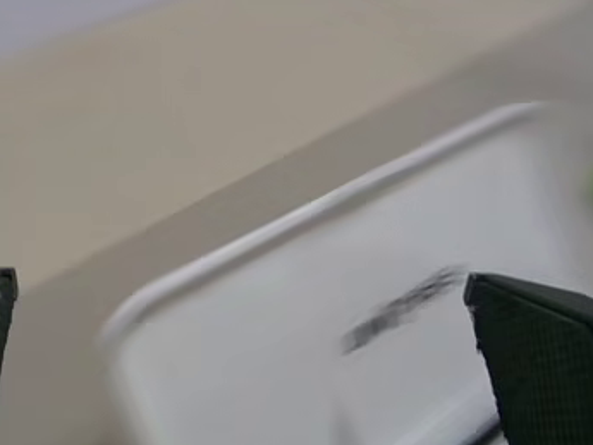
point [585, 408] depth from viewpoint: 79 mm
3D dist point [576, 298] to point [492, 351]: 18 mm
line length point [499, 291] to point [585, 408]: 24 mm
